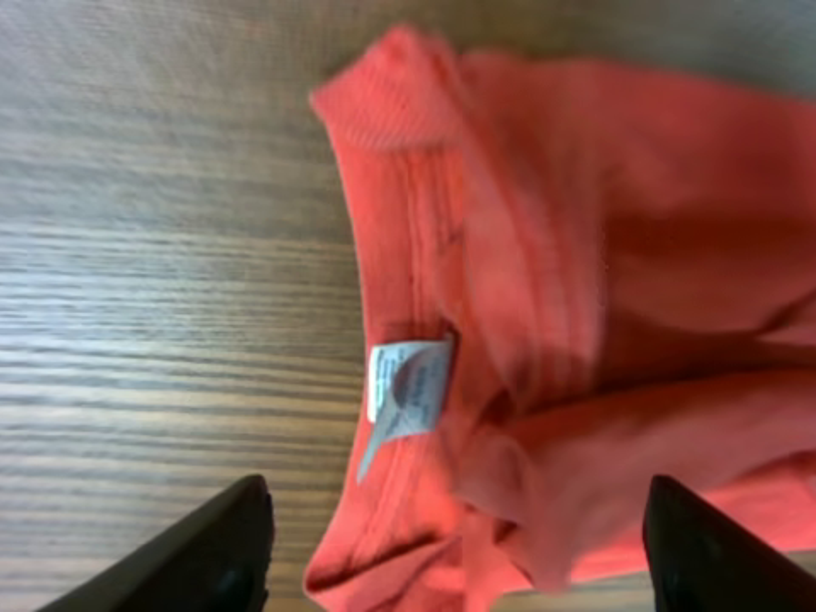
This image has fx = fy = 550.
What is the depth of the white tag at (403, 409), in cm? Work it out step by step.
Actual span ≈ 2.2 cm
Edge pixels: (368, 406), (439, 414)
Span in pixels = √((439 − 368)² + (414 − 406)²) = 71 px
Distance = focal length × actual span / span in pixels = 550 × 2.2 / 71 = 17.0 cm
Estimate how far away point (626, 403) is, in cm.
16.8
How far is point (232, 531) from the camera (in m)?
0.079
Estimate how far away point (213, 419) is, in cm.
16.4
